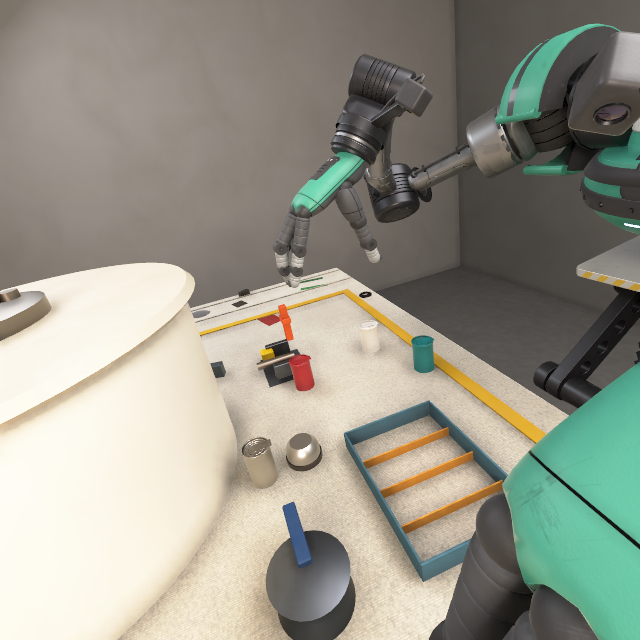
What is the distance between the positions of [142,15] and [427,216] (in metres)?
2.274

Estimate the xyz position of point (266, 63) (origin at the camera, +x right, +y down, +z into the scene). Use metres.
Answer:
(-0.335, -1.607, 2.292)

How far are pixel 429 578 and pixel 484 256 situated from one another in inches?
117.11

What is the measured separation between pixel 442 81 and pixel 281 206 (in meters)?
1.492

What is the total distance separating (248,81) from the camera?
2.296m

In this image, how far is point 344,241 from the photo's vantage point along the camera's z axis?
9.405 feet

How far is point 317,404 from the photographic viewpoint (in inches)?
24.72

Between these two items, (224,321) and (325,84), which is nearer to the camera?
(224,321)

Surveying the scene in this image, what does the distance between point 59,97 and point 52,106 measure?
6.4 cm

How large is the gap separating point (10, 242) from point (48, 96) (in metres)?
0.871

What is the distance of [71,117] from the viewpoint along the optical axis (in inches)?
82.35

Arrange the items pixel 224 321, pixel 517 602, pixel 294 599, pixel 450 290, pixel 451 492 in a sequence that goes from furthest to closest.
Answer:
pixel 450 290 → pixel 224 321 → pixel 451 492 → pixel 294 599 → pixel 517 602

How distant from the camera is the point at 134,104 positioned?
7.086 ft

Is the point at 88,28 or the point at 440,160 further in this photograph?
the point at 88,28

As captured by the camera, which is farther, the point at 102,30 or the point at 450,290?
the point at 450,290

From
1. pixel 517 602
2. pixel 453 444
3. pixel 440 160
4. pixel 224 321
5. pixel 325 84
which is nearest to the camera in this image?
pixel 517 602

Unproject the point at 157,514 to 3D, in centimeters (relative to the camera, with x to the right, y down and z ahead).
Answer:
(-16.6, 19.8, 37.3)

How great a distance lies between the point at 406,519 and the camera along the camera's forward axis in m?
0.412

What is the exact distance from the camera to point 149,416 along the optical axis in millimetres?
362

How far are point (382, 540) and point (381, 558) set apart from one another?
0.019 metres

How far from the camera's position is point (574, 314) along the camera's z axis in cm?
219.8

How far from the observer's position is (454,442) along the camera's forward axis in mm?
499

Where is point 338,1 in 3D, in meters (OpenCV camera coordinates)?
(0.116, -1.998, 2.295)
